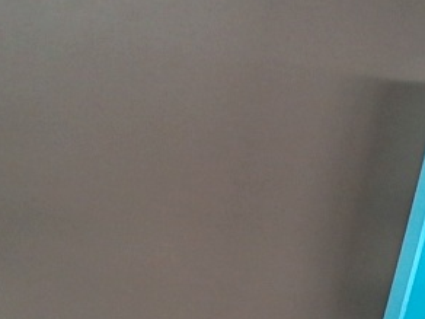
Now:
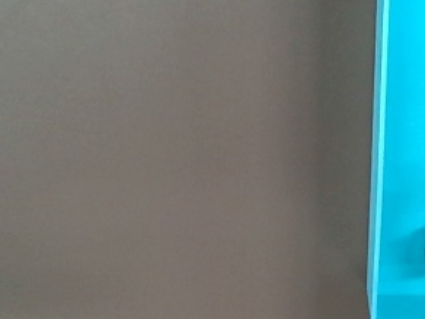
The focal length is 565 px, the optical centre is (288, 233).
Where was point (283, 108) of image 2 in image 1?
[327, 185]
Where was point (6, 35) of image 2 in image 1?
[79, 65]
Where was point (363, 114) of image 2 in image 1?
[402, 205]
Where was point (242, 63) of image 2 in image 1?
[298, 136]
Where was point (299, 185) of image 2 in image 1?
[327, 259]
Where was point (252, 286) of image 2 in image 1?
out of view
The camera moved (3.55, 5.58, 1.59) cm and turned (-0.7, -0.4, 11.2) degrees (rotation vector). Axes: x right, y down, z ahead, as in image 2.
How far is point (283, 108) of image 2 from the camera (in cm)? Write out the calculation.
Match in image 1: (327, 185)
Lens distortion: small
Corrected for the turn = (327, 185) rotated by (0.7, 0.4, -11.2) degrees = (320, 171)
Disparity in y = 171 - 108 = 63 px
Pixels from centre = 171 - 233 = -62 px
Depth = (focal length * move down - pixels from centre * move ahead) / disparity = (565 * 5.58 - (-62) * 1.59) / 63 = (3152.7 - (-98.58)) / 63 = 3251.28 / 63 = 51.6 cm
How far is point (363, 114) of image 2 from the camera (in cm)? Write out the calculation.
Match in image 1: (402, 205)
Lens distortion: small
Corrected for the turn = (402, 205) rotated by (0.7, 0.4, -11.2) degrees = (398, 176)
Disparity in y = 176 - 114 = 62 px
Pixels from centre = 176 - 233 = -57 px
Depth = (focal length * move down - pixels from centre * move ahead) / disparity = (565 * 5.58 - (-57) * 1.59) / 62 = (3152.7 - (-90.63)) / 62 = 3243.33 / 62 = 52.3 cm
